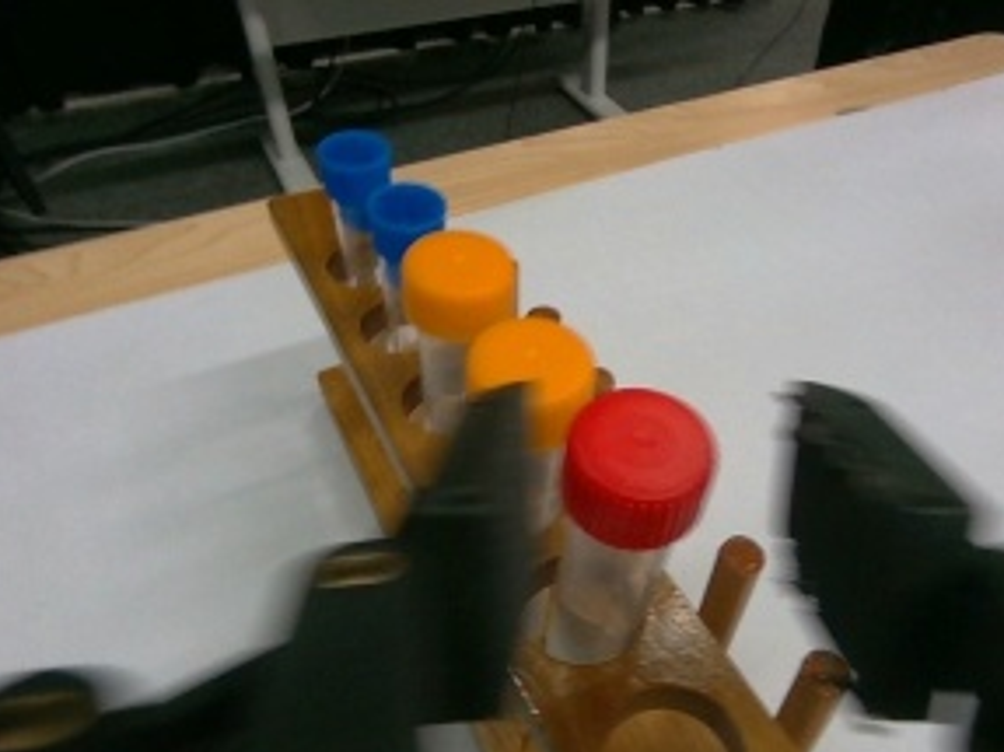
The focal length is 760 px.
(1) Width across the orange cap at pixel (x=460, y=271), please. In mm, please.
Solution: 20
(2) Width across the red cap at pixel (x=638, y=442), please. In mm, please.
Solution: 20
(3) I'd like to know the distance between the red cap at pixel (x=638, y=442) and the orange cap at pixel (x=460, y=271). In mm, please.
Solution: 54
